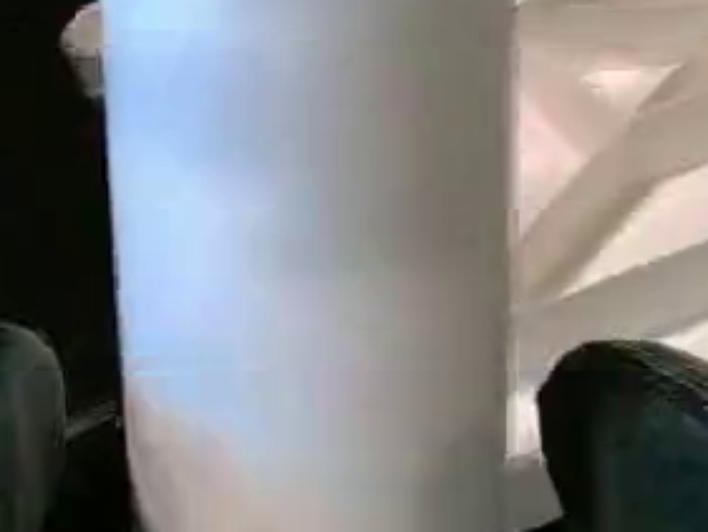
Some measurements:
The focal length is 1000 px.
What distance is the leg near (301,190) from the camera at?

~7.9 cm

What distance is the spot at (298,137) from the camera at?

~7.8 cm

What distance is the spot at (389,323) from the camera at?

~8.3 cm

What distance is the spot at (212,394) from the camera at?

~8.5 cm

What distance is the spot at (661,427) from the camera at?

~8.7 cm

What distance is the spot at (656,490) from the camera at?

~8.5 cm

